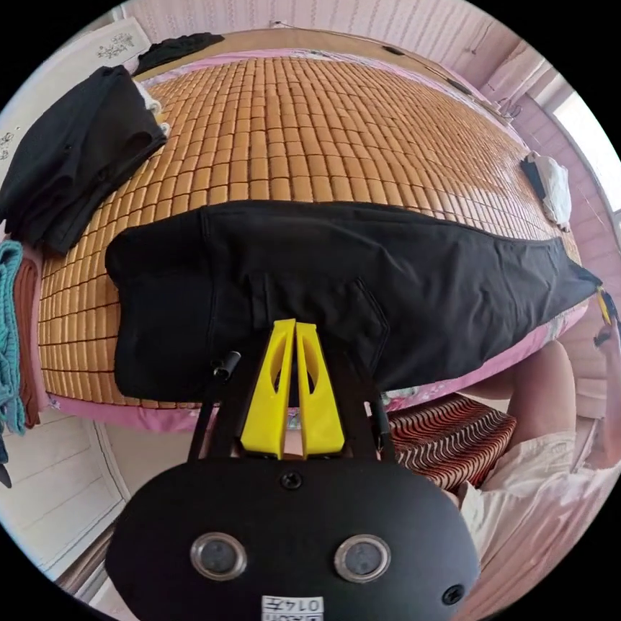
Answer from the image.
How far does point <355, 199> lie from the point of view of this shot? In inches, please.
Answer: 9
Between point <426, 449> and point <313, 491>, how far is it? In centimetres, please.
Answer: 37
